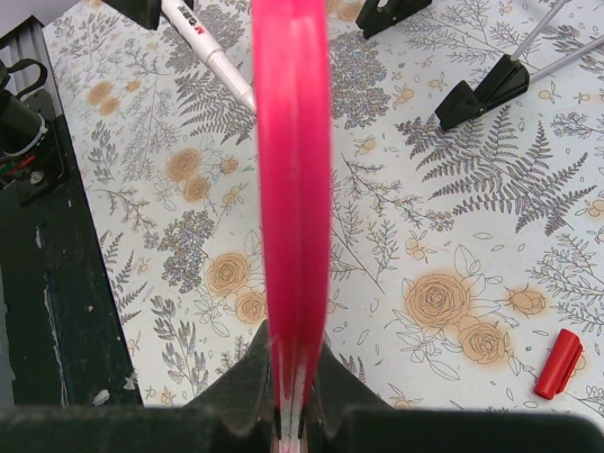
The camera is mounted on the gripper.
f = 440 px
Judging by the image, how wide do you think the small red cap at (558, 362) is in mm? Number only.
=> 16
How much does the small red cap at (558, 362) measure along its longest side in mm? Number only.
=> 43
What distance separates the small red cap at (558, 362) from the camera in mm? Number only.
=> 256
